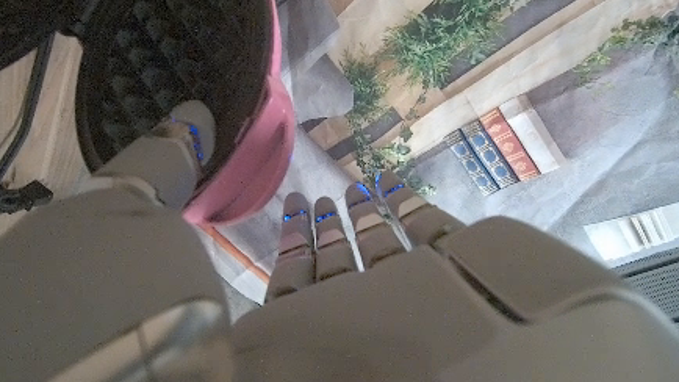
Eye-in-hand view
the depth at pixel (296, 151)? In mm, please.
740 millimetres
Depth estimate for pixel (423, 3), please. In mm, please.
496 millimetres
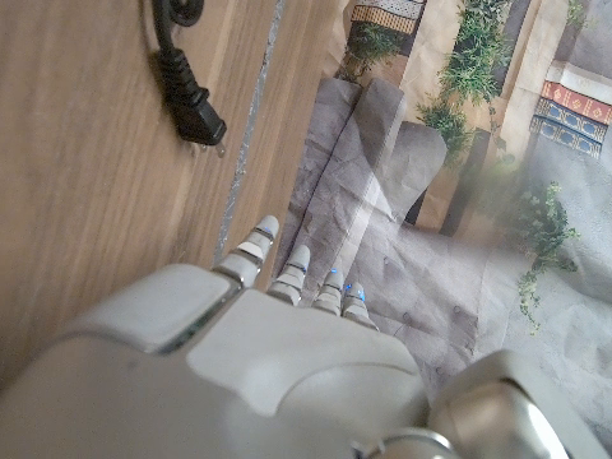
the depth at pixel (83, 194)? In mm, please.
138 millimetres
Depth estimate for pixel (490, 211), please. In mm, please.
489 millimetres
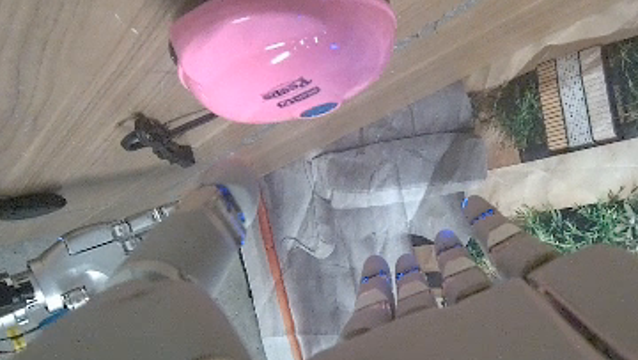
the depth at pixel (15, 70)? In mm, please.
293 millimetres
Depth estimate for pixel (341, 34), please. In mm, please.
192 millimetres
